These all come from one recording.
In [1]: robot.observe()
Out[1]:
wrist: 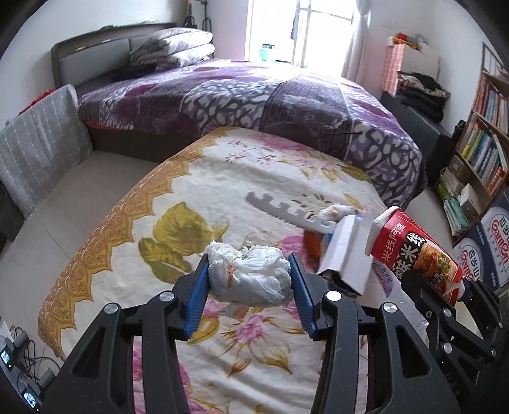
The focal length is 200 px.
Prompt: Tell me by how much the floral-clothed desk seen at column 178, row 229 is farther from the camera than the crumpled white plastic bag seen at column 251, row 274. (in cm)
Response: 20.4cm

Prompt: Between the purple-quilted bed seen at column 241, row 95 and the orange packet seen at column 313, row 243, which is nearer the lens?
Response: the orange packet

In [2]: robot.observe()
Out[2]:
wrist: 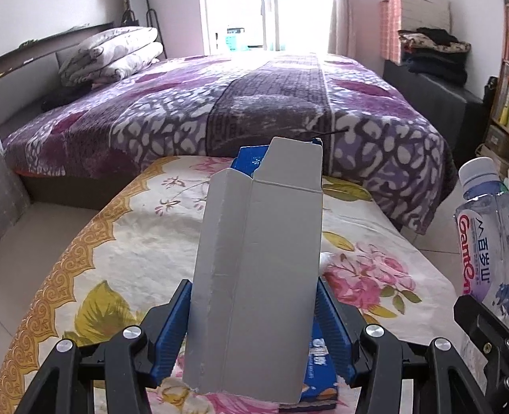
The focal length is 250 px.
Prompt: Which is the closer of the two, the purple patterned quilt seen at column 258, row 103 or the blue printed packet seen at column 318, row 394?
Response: the blue printed packet

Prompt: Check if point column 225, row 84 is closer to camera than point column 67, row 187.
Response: yes

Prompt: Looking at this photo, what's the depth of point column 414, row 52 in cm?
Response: 115.5cm

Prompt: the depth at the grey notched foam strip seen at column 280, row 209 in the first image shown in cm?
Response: 29.0cm

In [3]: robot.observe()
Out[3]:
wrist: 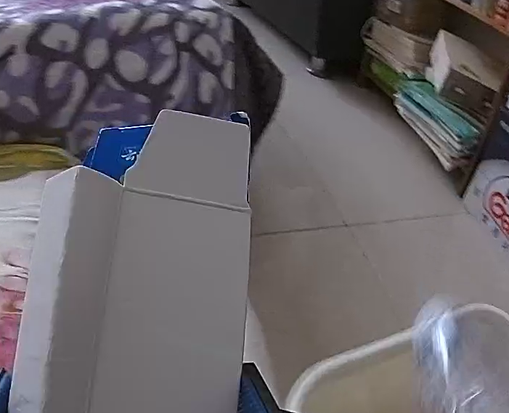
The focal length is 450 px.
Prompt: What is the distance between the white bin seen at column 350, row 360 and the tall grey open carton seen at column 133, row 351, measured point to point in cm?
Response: 19.4cm

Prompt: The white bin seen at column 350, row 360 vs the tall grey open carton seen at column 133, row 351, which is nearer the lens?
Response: the tall grey open carton

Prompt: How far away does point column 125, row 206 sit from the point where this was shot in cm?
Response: 11.6cm

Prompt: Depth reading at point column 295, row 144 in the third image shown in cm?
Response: 95.5cm

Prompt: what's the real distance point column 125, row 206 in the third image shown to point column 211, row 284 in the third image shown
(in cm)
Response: 3.1cm

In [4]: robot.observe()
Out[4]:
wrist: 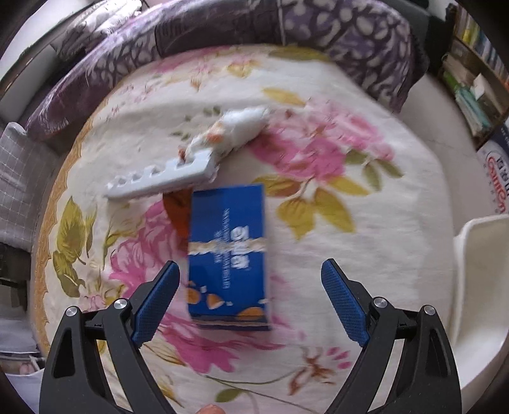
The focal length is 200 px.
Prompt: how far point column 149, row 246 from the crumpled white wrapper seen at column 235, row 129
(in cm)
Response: 12.7cm

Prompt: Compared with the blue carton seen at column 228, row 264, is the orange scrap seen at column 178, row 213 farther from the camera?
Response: yes

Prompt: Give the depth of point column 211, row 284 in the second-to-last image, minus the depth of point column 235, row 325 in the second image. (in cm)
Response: 2.0cm

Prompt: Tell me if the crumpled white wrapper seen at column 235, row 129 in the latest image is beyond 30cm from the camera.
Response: no

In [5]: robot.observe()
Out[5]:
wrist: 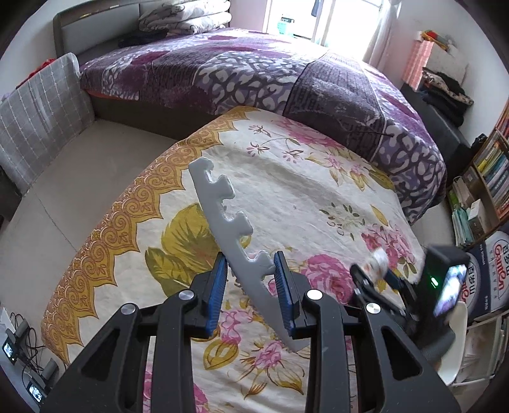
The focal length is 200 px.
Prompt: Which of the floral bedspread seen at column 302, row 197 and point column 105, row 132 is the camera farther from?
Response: point column 105, row 132

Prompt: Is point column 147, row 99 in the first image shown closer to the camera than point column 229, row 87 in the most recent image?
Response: no

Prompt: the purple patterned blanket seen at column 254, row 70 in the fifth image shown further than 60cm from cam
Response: no

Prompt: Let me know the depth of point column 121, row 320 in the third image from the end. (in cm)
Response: 10.3cm

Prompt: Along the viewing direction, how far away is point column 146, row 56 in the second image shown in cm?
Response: 142.8cm

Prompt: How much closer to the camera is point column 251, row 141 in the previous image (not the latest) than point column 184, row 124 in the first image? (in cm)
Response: 43.9cm

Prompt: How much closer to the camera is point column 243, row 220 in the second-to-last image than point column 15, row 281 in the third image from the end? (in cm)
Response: 13.4cm

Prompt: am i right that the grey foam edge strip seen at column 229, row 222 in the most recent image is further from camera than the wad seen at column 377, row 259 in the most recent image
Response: no

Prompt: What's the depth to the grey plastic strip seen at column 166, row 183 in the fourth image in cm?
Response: 13.9cm

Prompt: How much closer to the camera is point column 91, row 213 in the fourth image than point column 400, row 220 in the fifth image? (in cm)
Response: 14.6cm

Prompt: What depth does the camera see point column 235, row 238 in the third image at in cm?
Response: 12.5cm

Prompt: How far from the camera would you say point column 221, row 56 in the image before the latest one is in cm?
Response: 23.8cm

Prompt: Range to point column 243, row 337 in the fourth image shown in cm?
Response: 12.3cm

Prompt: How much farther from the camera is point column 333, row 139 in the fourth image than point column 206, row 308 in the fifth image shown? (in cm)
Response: 8.7cm

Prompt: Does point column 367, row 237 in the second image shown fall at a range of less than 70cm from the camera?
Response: yes

